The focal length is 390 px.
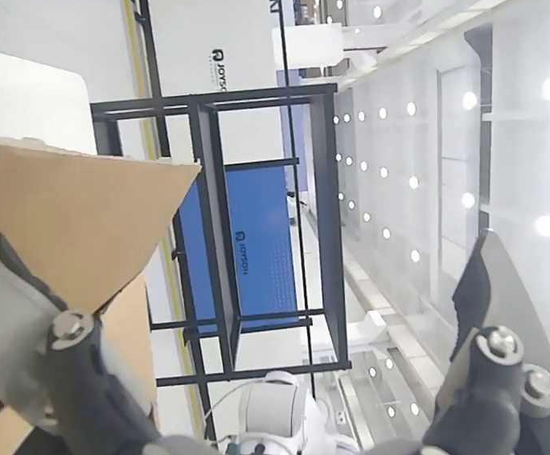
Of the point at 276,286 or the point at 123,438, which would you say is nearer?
the point at 123,438

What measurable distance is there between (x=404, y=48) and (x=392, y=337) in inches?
166.41

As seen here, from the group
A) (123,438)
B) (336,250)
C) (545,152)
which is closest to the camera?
(123,438)

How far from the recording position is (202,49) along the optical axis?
289.3 cm

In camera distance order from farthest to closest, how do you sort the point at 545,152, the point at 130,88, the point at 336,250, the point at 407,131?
the point at 407,131 → the point at 545,152 → the point at 130,88 → the point at 336,250

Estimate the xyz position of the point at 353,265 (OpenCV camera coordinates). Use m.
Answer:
(1.420, 0.685, 6.971)

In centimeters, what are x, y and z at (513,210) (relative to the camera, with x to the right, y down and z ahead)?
(320.8, -22.5, 500.1)

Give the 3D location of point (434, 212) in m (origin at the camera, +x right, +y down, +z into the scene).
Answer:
(2.373, -0.226, 5.627)

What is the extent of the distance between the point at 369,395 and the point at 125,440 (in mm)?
6184

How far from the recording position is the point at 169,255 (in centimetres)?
346.5

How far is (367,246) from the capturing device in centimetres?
678.3

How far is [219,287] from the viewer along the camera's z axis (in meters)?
1.06

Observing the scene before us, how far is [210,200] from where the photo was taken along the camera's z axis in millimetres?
1031

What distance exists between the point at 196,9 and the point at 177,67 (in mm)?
443

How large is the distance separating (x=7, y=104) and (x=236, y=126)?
266.0 cm

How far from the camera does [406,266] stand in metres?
6.27

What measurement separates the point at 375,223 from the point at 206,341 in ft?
13.06

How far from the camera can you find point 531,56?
4277mm

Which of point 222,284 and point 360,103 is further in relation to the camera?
point 360,103

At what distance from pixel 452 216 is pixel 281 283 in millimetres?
3381

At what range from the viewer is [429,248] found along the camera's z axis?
19.032ft

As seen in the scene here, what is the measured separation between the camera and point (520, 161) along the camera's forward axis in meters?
4.75
